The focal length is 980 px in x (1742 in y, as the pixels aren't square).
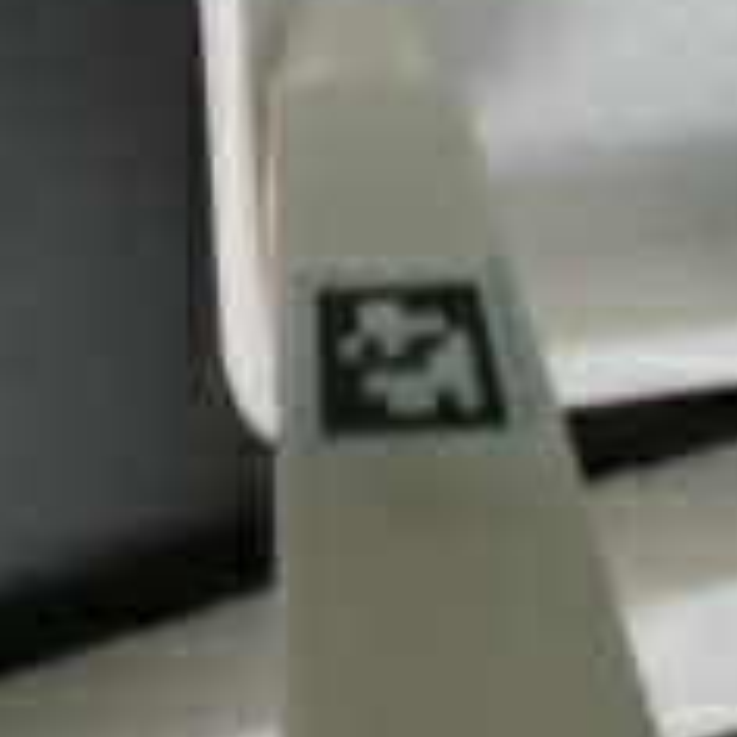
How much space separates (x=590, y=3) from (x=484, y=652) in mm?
129

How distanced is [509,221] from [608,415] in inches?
1.43

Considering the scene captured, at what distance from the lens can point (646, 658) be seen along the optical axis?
19.9 centimetres

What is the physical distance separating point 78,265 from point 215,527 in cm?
4.4

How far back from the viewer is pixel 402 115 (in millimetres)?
153

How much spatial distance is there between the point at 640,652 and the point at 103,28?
127 mm

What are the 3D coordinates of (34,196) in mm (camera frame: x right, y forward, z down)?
(-67, 199, -19)

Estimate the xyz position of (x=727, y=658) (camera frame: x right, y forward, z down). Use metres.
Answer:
(0.073, 0.200, 0.033)

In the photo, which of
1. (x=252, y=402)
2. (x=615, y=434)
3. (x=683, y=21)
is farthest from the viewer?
(x=615, y=434)

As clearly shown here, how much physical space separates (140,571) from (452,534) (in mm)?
142

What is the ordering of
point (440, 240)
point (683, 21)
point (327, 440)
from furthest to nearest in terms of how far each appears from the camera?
point (683, 21)
point (440, 240)
point (327, 440)

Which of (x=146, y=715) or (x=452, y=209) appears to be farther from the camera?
(x=146, y=715)

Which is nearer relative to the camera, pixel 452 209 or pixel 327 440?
pixel 327 440

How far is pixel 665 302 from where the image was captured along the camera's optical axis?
0.195m

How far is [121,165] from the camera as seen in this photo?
19.9cm

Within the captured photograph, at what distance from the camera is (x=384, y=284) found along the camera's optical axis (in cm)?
12.1

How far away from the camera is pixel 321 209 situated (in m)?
0.133

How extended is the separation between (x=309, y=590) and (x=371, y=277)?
0.128ft

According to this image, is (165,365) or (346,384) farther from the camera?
(165,365)

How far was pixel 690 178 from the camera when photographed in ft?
0.673

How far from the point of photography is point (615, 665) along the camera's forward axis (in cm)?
8.2

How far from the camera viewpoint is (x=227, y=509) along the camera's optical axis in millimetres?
219

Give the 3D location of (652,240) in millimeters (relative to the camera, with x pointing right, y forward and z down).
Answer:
(60, 208, -15)
